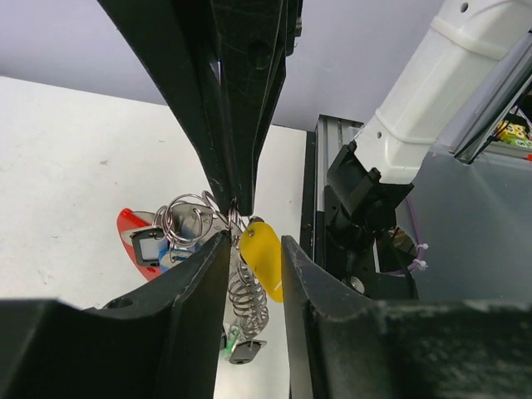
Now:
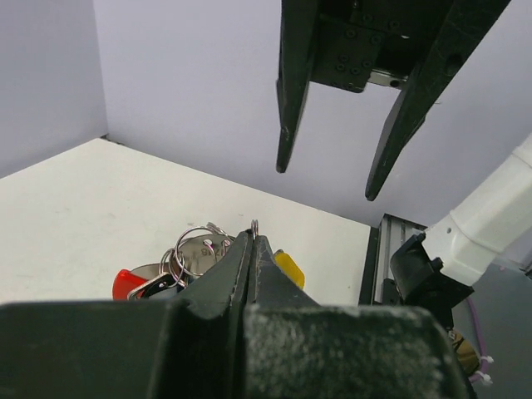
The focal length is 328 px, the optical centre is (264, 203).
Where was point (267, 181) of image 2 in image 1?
hidden
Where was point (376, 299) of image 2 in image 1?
[319, 208]
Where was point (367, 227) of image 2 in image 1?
[303, 132]
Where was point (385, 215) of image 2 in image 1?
[320, 116]
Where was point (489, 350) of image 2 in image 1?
[424, 237]
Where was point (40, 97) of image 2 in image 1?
out of view
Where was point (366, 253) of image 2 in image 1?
[305, 161]
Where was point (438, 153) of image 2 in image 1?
[370, 38]
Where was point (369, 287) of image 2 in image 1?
[311, 197]
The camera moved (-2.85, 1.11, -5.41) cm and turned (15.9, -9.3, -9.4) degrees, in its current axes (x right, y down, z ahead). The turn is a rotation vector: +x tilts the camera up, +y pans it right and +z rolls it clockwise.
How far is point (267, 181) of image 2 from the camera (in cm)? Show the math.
Match in image 1: hidden, so can't triangulate
Estimated depth ≈ 78.0 cm
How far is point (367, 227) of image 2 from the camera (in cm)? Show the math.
Match in image 1: (303, 132)
Lens distortion: small
Corrected for the turn = (303, 132) rotated by (-15.9, 9.3, 9.4) degrees = (361, 235)
Parallax in y = 235 − 227 = 8 px, too small to triangulate
Estimated depth ≈ 67.9 cm
